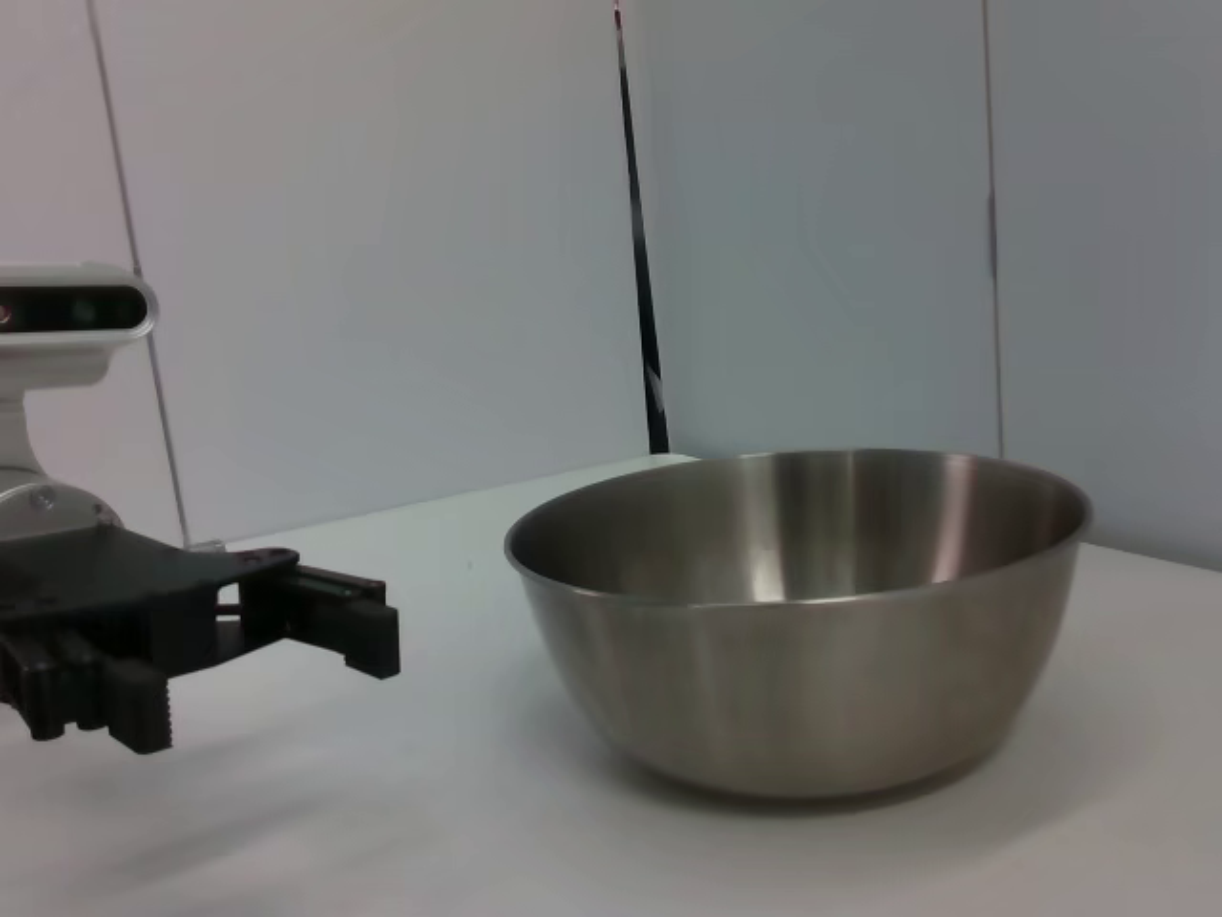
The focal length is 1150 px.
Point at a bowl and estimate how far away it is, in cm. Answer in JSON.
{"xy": [802, 612], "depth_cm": 34.9}
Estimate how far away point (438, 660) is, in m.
0.593
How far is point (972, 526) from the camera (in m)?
0.492
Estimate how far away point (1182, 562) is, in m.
0.626
